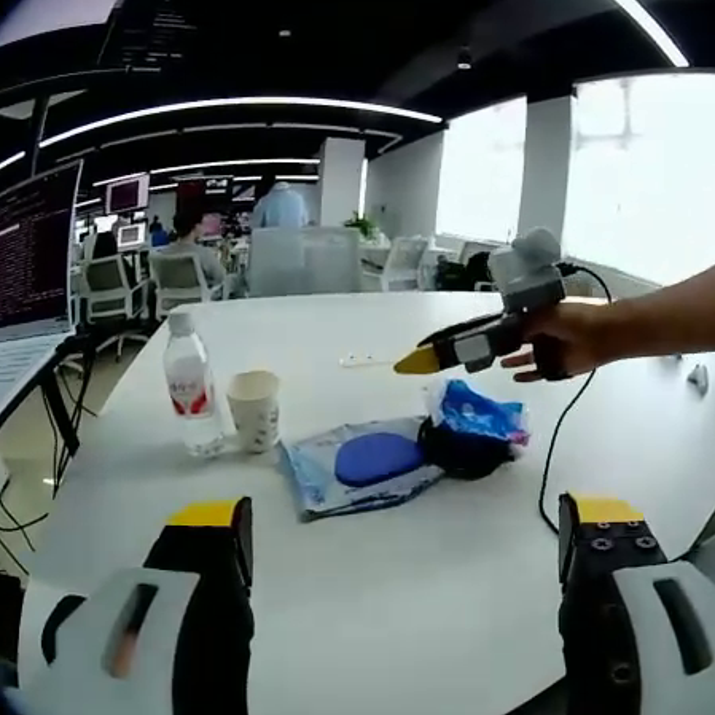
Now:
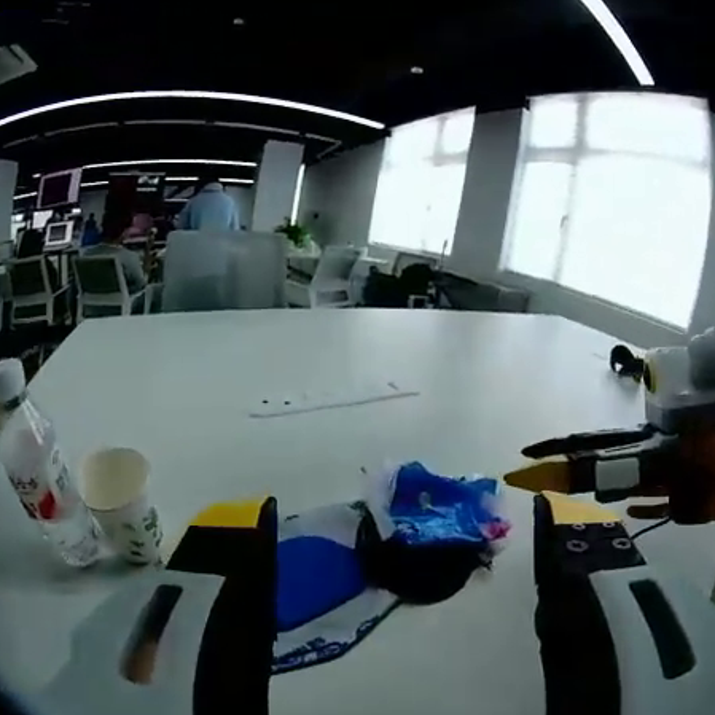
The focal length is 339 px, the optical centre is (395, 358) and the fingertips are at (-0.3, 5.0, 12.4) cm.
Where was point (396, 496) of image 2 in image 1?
[446, 400]
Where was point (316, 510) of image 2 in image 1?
[391, 419]
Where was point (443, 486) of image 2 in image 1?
[482, 402]
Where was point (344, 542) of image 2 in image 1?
[409, 437]
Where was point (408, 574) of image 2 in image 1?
[452, 452]
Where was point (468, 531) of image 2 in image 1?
[499, 433]
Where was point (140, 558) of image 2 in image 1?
[260, 446]
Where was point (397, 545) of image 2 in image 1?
[445, 430]
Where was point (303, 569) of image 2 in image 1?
[378, 451]
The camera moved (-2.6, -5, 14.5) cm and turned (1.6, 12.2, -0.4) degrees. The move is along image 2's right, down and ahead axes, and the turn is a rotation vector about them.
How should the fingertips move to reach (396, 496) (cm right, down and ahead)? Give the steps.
In image 1: (446, 400)
Lens distortion: too large to triangulate
Depth by eye: about 26.1 cm
Right of the camera: about 0.1 cm
Down from the camera: about 11.3 cm
From the fingertips = (right, down, depth) - fingertips = (0.1, 11.3, 26.1) - (-0.3, 5.0, 12.4) = (0.4, 6.3, 13.7) cm
Between the fingers? no
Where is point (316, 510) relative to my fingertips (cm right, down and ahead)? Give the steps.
In image 1: (391, 419)
Lens distortion: too large to triangulate
Depth by eye: about 29.1 cm
Right of the camera: about -7.5 cm
Down from the camera: about 14.4 cm
From the fingertips = (right, down, depth) - fingertips = (-7.5, 14.4, 29.1) - (-0.3, 5.0, 12.4) = (-7.2, 9.4, 16.7) cm
Between the fingers? no
